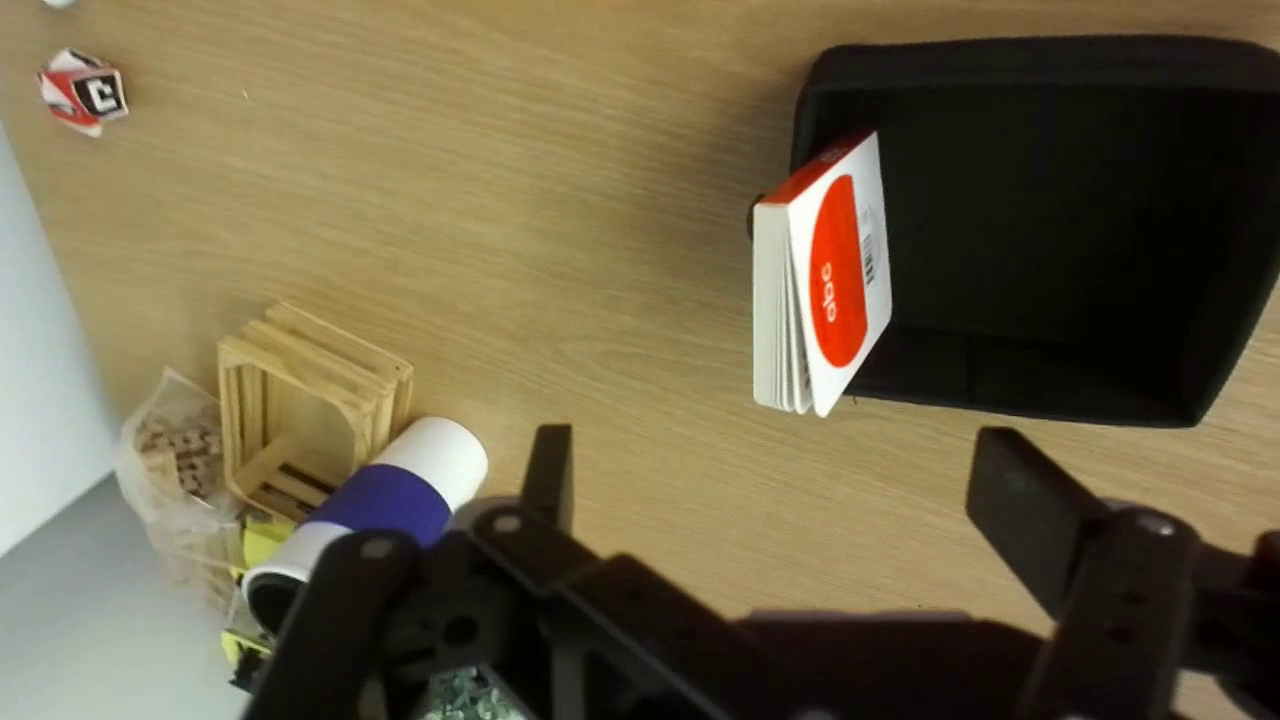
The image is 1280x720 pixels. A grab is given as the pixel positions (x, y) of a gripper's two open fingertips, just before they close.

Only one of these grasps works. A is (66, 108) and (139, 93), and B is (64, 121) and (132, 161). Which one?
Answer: A

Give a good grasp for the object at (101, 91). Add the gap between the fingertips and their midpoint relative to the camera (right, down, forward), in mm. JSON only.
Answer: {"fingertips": [[38, 34], [143, 147]], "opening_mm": 79, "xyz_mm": [-336, -167, 450]}

